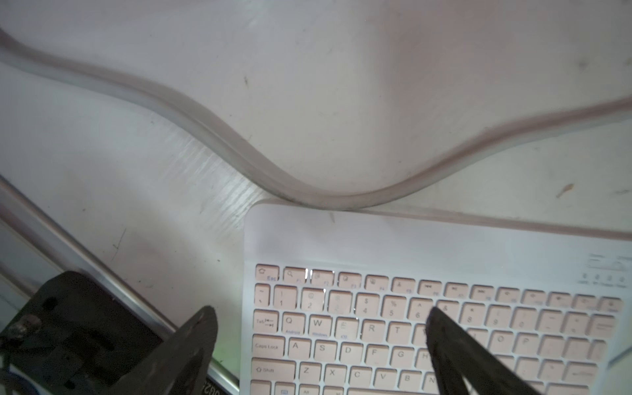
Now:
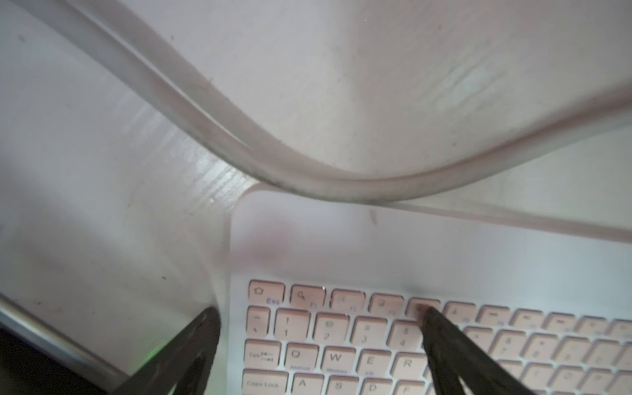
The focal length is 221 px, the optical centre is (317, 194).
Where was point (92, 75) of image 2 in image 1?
[189, 143]
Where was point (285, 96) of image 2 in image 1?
[293, 147]
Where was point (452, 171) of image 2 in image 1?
[399, 187]
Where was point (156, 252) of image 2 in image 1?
[215, 245]
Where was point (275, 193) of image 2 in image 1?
[289, 204]
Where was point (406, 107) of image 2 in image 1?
[365, 149]
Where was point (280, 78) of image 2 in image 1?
[290, 138]
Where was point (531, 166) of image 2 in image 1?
[452, 181]
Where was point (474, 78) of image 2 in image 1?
[404, 131]
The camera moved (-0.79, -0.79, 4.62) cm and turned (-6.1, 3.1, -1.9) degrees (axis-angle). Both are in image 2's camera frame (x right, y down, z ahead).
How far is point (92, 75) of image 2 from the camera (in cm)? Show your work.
Match in image 1: (189, 143)
Lens distortion: small, but non-square pixels can throw off triangulation
Estimated depth ≈ 6.3 cm
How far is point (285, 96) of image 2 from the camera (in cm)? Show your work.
Match in image 1: (293, 147)
Lens distortion: small
Corrected for the turn = (293, 147) rotated by (6.1, -3.1, 1.9) degrees = (282, 120)
Shift in y = 120 - 96 = 24 px
Pixels from centre = 120 - 194 = -74 px
Depth = (focal length × move down - pixels from centre × move ahead) / shift = (221 × (-0.79) - (-74) × 4.62) / 24 = (-174.59 - (-341.88)) / 24 = 167.29 / 24 = 7.0 cm
